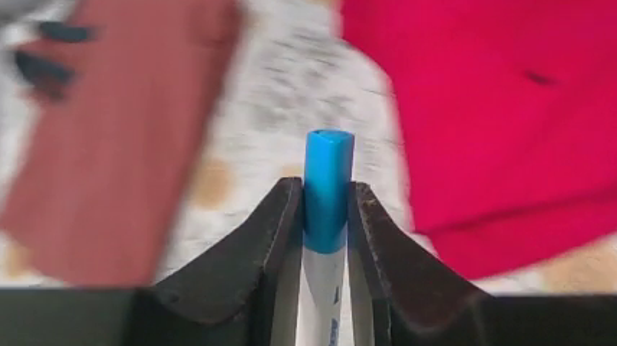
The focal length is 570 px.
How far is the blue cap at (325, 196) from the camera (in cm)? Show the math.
Physical size ≈ 3.2 cm
Endpoints: (321, 253), (331, 130)
Apparent size = √((331 - 321)² + (253 - 130)²) = 123 px
Depth = focal length × physical size / apparent size = 570 × 3.2 / 123 = 14.8 cm
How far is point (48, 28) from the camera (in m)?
0.54
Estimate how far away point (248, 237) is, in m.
0.10
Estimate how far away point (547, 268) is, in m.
0.33
